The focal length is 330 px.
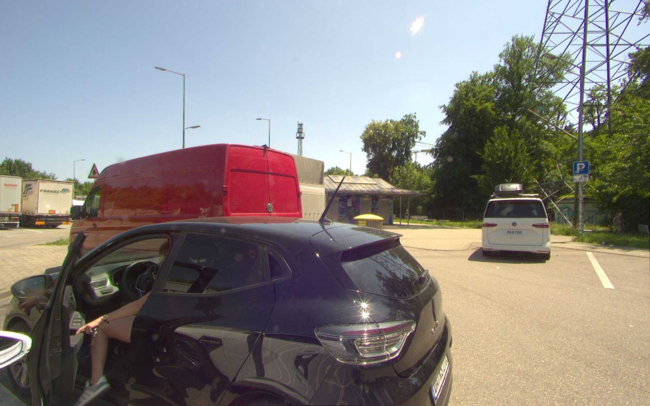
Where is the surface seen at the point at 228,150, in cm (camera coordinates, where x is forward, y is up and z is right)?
(500, 85, -146)

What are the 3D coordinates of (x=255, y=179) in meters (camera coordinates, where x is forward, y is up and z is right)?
(5.34, 0.46, -1.13)

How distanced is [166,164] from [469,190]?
5054 centimetres

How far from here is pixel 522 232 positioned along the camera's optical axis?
32.4 feet

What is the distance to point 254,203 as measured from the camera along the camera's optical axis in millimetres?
5285

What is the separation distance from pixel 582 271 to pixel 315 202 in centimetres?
694

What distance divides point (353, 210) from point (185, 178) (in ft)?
81.1

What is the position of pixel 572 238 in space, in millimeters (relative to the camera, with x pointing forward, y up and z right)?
(15980, -1349, 11893)

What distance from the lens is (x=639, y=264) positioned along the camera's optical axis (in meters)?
9.47

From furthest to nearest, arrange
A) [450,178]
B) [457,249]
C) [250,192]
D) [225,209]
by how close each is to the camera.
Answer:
1. [450,178]
2. [457,249]
3. [250,192]
4. [225,209]

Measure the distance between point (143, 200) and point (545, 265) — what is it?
10.1 meters

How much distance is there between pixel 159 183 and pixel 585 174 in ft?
59.2

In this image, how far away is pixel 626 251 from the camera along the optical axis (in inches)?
477

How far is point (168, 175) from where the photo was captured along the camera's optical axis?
5.78 meters

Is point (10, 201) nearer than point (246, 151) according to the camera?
No

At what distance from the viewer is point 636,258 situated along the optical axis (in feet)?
34.3

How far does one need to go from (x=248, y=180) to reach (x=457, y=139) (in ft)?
164

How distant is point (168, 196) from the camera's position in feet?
18.7

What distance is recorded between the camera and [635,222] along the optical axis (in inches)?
980

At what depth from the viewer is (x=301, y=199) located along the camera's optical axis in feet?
20.7

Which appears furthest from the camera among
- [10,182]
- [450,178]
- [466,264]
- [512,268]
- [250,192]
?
[450,178]

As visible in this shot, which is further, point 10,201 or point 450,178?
point 450,178

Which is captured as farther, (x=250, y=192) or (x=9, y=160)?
(x=9, y=160)
